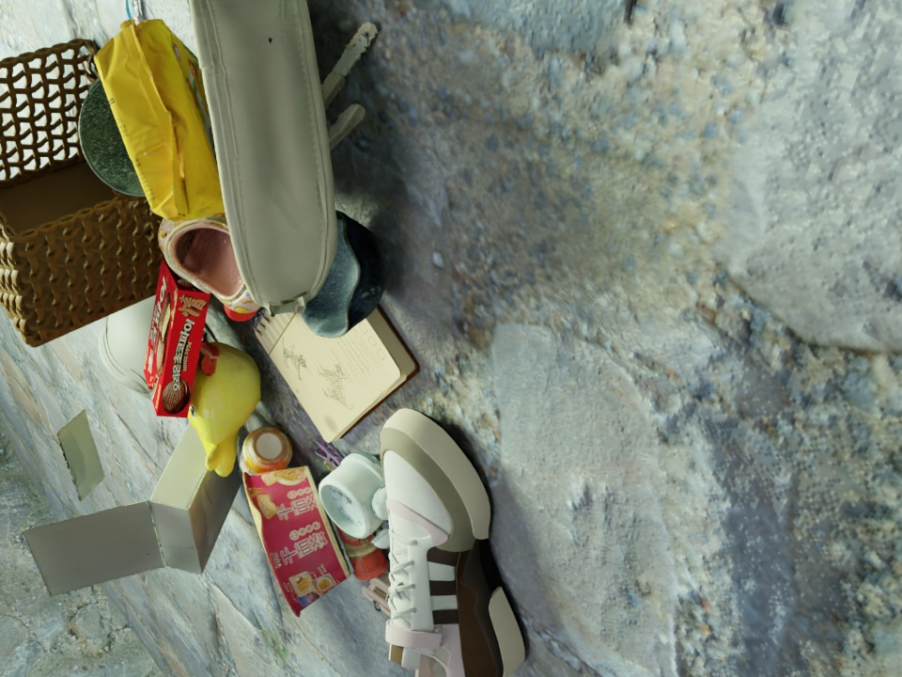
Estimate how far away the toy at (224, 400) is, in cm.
107.4
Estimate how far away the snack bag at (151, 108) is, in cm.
76.4
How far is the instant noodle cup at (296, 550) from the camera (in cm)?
100.7
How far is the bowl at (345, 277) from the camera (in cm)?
73.4
